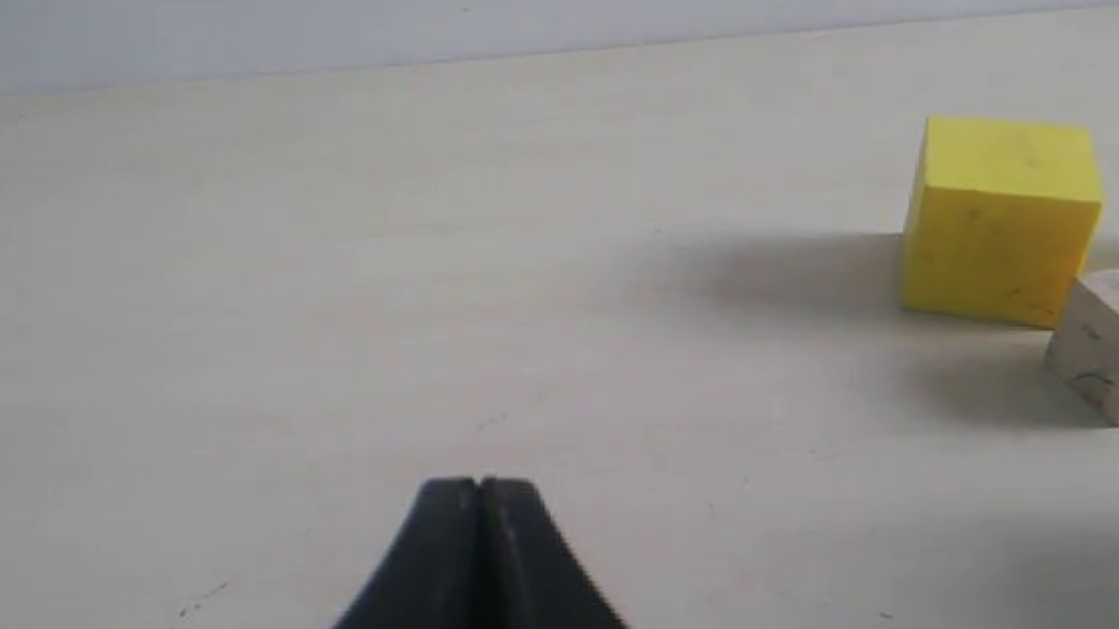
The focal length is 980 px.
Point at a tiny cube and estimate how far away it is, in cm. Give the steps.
Pixel: (1007, 193)
Endpoints: (989, 319), (1016, 123)
Size in pixels = √((1016 - 989)² + (319 - 123)²) = 198 px
Real size ≈ 8.1 cm
Distance = focal length · real size / size in pixels = 980 · 8.1 / 198 = 40.1 cm
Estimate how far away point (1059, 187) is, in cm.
36.7
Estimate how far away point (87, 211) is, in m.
0.54
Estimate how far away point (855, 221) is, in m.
0.47
